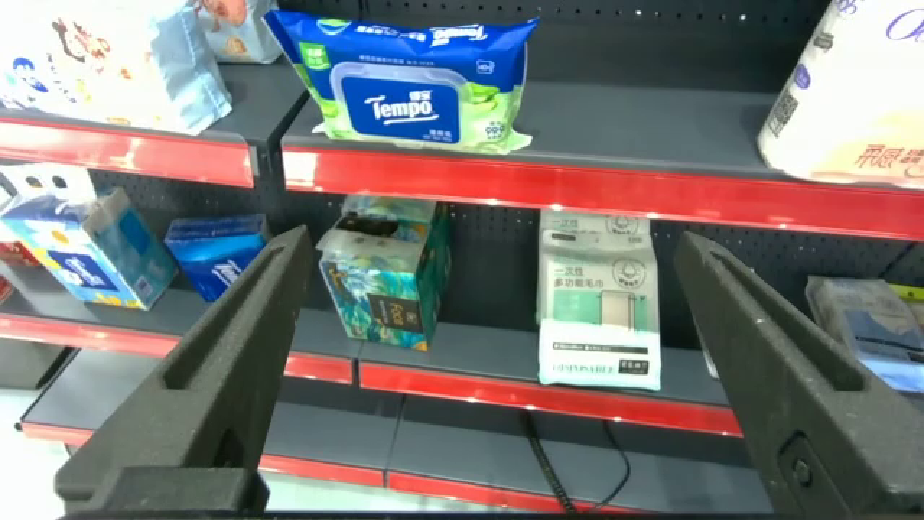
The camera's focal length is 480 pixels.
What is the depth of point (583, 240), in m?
0.71
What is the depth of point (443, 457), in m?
0.93
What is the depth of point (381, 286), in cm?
60.1
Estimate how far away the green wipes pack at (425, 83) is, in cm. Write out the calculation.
Physical size ~ 17.3 cm
Opposite edges: (302, 78), (522, 87)
Apparent size = sqrt((522 - 302)**2 + (87 - 78)**2) = 220 px
Depth = focal length * physical size / apparent size = 480 * 17.3 / 220 = 37.7 cm
